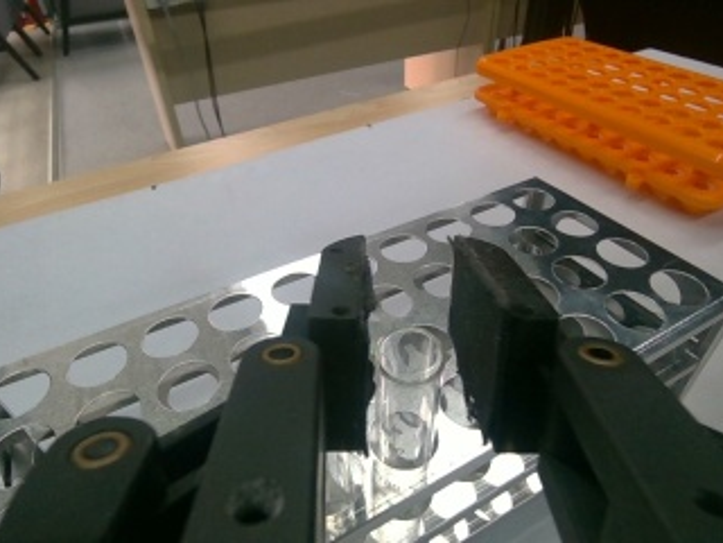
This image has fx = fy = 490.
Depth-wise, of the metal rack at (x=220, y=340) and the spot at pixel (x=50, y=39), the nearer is the metal rack at (x=220, y=340).
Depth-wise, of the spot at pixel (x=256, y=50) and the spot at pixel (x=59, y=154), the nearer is the spot at pixel (x=256, y=50).
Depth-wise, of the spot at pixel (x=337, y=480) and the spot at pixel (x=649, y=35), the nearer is the spot at pixel (x=337, y=480).
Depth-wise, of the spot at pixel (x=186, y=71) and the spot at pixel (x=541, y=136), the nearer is the spot at pixel (x=541, y=136).
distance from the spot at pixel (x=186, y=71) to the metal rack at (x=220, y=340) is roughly 1.4 meters
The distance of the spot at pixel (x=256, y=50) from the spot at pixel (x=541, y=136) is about 1.2 meters.
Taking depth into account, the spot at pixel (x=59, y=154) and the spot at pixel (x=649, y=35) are 2.1 meters apart.
